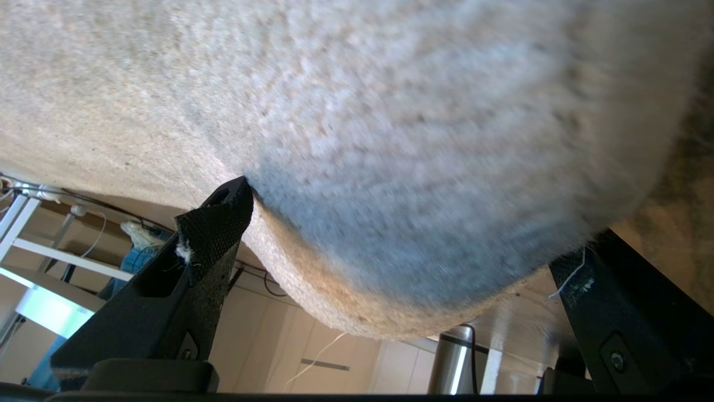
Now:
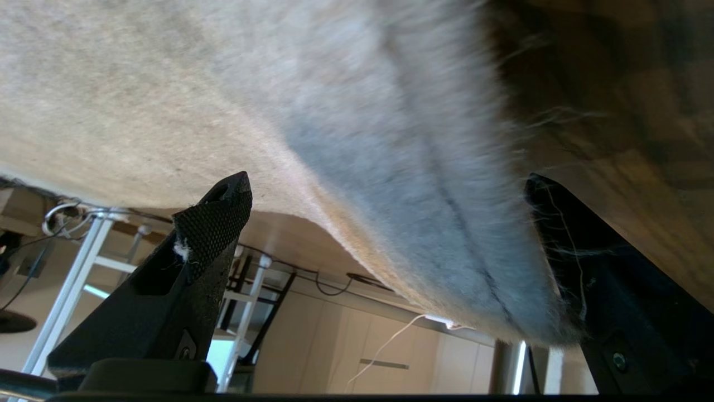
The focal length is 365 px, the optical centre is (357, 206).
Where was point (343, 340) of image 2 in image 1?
[286, 339]
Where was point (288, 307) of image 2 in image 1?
[233, 302]
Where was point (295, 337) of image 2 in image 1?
[236, 334]
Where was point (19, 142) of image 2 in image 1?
out of view
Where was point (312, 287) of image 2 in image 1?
[259, 285]
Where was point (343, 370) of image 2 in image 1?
[283, 368]
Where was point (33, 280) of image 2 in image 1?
out of view
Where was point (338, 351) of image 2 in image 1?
[280, 350]
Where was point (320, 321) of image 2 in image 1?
[264, 319]
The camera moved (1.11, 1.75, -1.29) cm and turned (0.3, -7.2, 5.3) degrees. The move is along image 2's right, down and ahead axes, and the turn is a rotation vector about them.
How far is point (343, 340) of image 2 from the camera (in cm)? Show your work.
Same point in image 1: (286, 339)
Lens distortion: small
Corrected for the turn = (286, 339) rotated by (-0.3, 7.2, -5.3) degrees = (345, 343)
Disparity in y = 343 - 340 = 3 px, too small to triangulate
Depth by eye ≈ 251.4 cm
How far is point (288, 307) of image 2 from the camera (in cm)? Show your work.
Same point in image 1: (233, 302)
Lens distortion: small
Corrected for the turn = (233, 302) rotated by (-0.3, 7.2, -5.3) degrees = (291, 310)
Disparity in x = 291 - 288 = 3 px, too small to triangulate
Depth by eye ≈ 227.6 cm
